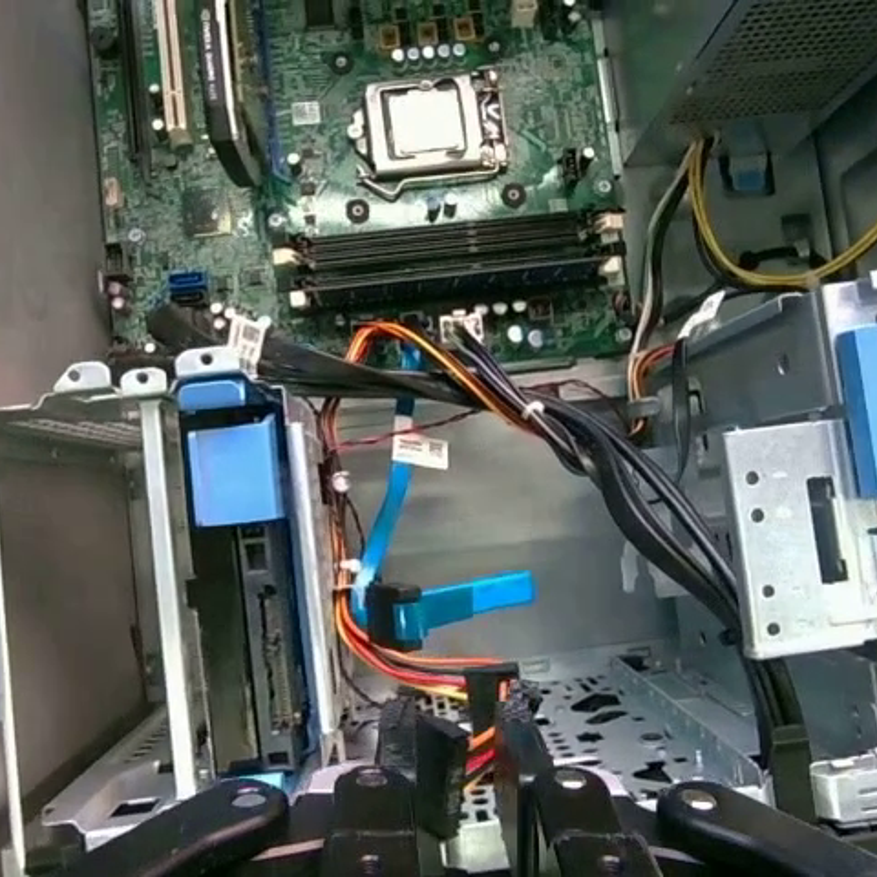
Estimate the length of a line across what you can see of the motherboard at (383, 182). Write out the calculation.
Actual size ≈ 24.3 cm
Opposite edges: (103, 182), (616, 182)
Apparent size = 616 − 103 = 513 px
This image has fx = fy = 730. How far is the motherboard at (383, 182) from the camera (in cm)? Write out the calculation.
Depth = focal length × actual size / apparent size = 730 × 24.3 / 513 = 34.6 cm
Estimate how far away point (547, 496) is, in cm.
35.5
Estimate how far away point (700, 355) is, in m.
0.274
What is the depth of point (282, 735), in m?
0.196
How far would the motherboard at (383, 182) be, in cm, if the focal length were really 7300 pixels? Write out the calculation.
Depth = focal length × actual size / apparent size = 7300 × 24.3 / 513 = 345.8 cm
